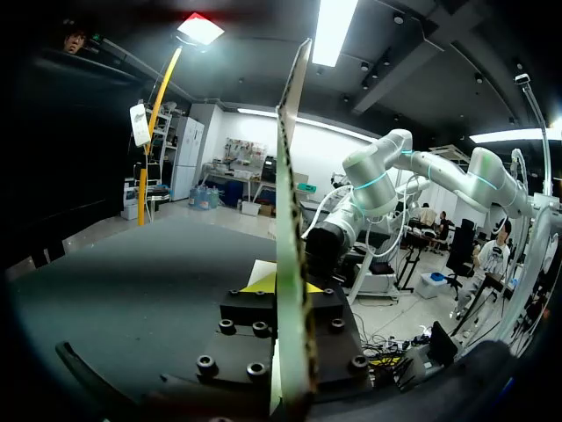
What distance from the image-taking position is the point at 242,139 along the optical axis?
4806mm

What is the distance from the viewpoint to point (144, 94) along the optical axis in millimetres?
2930

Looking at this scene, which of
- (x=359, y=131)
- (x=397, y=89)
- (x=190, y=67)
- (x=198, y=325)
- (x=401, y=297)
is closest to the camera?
(x=198, y=325)

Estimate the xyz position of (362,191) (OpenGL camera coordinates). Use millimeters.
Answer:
(202, 39, -440)

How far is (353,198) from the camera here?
0.480m

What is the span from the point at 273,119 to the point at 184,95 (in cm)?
262.1

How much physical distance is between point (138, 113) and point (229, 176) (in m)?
3.748

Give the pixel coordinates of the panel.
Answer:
(293, 245)

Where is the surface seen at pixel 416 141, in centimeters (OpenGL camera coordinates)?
(399.8, 192.2, -422.8)

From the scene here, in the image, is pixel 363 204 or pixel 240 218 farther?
pixel 240 218

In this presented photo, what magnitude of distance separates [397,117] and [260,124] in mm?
3839

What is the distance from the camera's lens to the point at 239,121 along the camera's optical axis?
475.3 centimetres

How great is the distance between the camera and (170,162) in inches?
135.98

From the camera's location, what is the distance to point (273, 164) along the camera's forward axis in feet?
14.590

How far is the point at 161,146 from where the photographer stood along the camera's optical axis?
9.800ft

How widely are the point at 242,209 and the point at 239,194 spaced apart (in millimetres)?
560

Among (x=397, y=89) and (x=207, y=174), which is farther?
(x=207, y=174)

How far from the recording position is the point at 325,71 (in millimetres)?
2963
